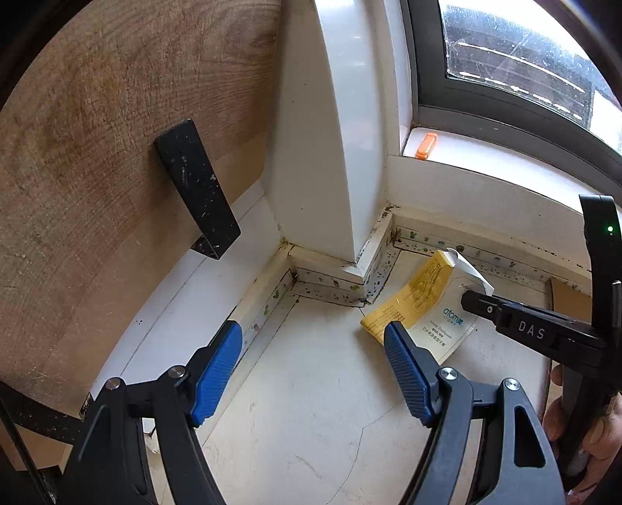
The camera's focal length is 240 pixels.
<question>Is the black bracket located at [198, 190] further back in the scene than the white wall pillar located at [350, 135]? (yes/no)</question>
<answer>No.</answer>
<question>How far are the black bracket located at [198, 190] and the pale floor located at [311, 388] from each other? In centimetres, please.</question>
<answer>20.2 cm.</answer>
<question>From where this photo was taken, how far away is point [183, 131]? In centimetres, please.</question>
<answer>9.3 cm.</answer>
